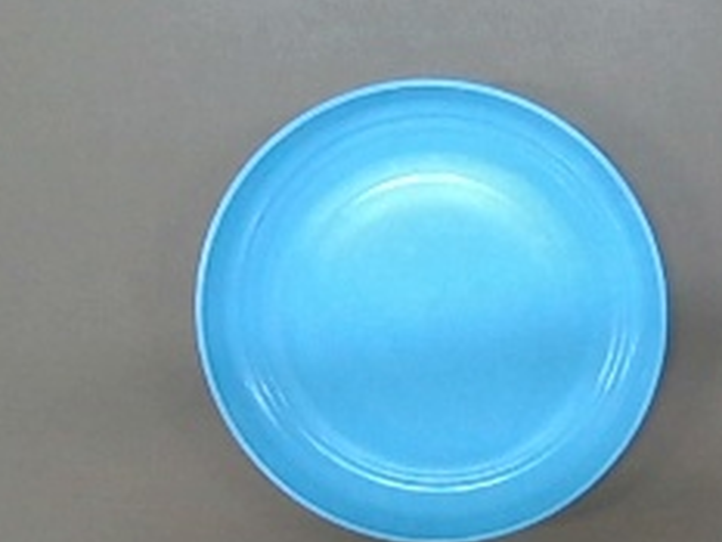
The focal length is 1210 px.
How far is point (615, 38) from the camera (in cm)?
49.4
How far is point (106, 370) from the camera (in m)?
0.537
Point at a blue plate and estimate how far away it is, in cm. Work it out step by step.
Location: (429, 271)
Opposite edges: (196, 312), (664, 312)
Apparent size = 664 - 196 = 468 px
True size ≈ 19.6 cm
Depth = focal length × true size / apparent size = 1210 × 19.6 / 468 = 50.7 cm
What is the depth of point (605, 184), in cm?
48.9
